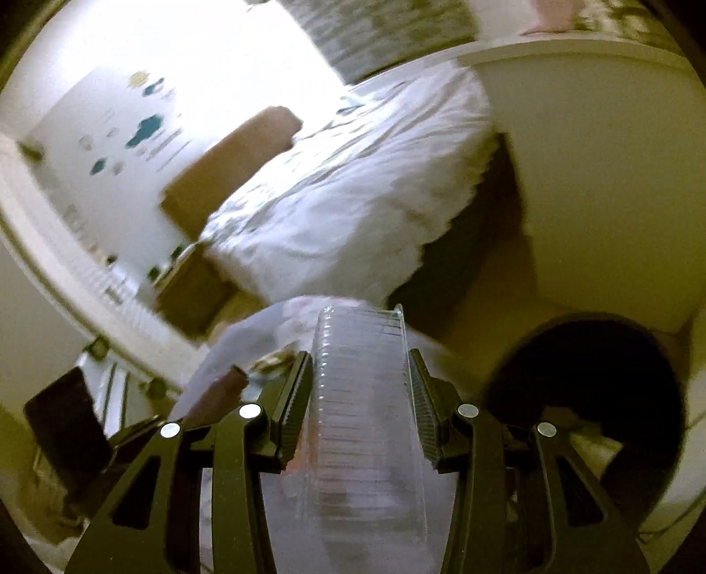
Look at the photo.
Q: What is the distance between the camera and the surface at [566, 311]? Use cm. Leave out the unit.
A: 66.7
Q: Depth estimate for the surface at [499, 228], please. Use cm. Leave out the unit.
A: 100.6
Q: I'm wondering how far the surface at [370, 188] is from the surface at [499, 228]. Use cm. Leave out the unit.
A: 62.6
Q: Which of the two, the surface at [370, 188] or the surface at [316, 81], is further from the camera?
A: surface at [316, 81]
